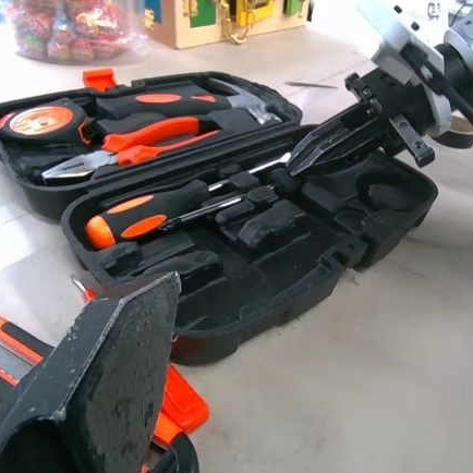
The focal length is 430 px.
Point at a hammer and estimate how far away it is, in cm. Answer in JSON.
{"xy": [188, 100], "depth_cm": 33.4}
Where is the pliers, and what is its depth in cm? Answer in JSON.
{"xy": [134, 147], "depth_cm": 27.8}
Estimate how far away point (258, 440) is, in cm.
16.7
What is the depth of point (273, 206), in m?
0.265
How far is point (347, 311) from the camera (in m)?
0.228
